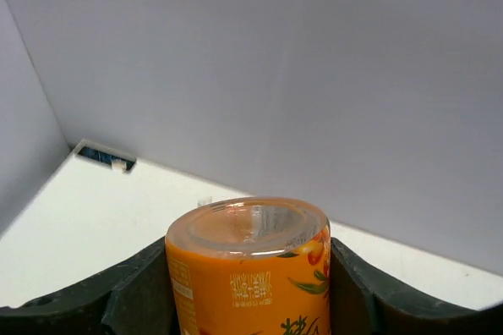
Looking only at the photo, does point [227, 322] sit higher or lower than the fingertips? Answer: lower
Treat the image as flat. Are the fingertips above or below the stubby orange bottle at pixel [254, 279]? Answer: above
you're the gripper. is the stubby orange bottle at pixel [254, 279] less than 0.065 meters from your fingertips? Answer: yep
